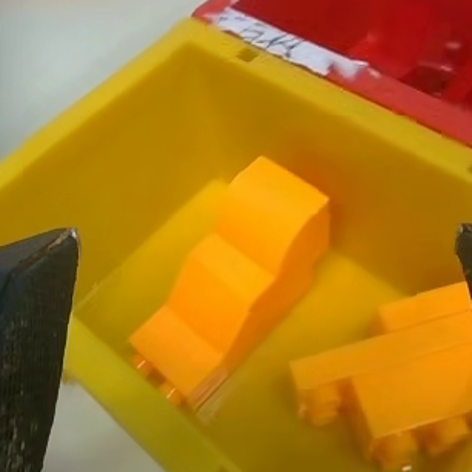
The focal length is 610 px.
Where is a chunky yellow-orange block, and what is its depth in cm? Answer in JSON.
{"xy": [239, 282], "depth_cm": 20.5}
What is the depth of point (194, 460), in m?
0.138
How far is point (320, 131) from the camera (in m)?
0.202
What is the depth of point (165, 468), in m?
0.139
